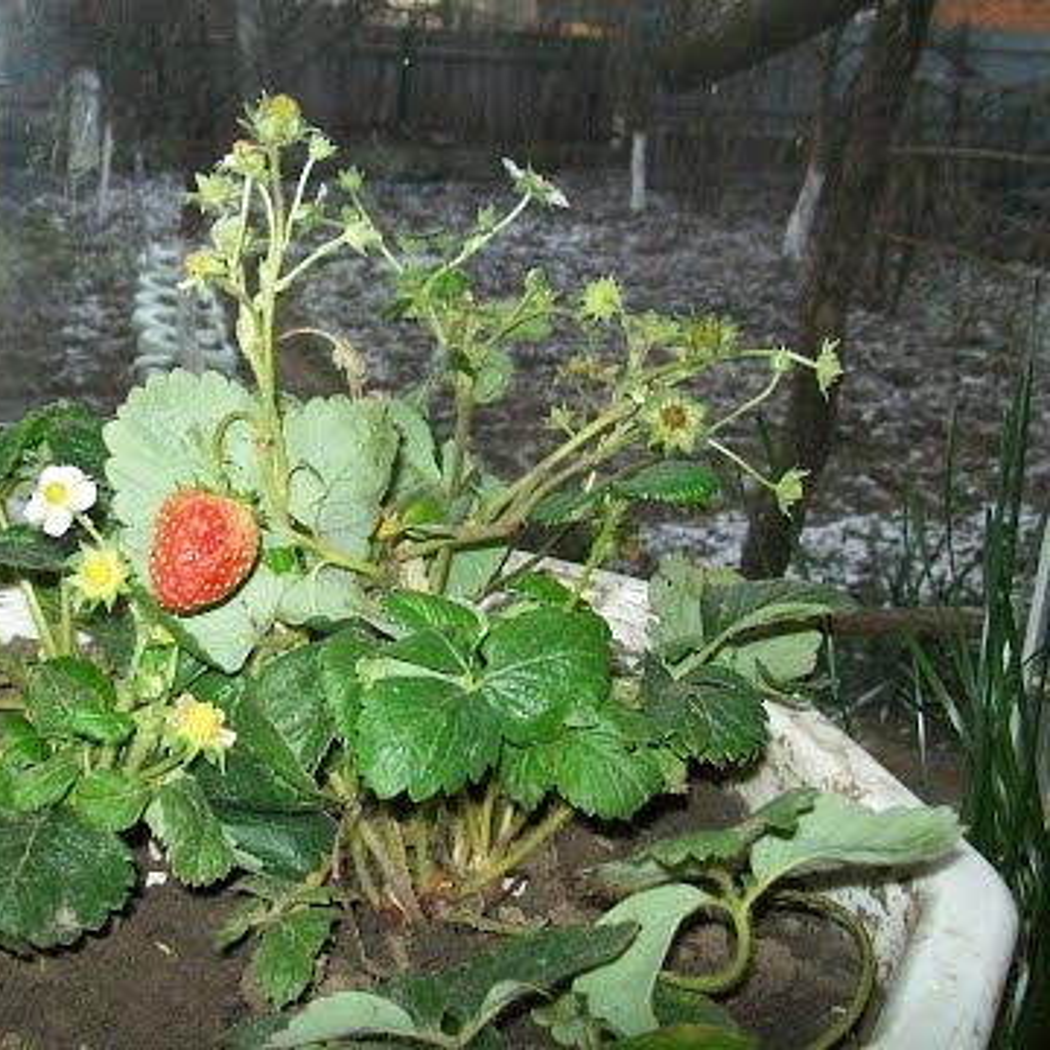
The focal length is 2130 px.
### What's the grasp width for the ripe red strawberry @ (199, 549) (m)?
It measures about 0.025 m.

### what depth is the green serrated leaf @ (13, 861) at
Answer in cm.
The depth is 53.7 cm.

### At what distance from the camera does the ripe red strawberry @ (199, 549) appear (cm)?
I'd say 52.1 cm.

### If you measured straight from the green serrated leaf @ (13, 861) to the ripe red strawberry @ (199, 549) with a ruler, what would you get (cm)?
About 9.4 cm, straight-line.

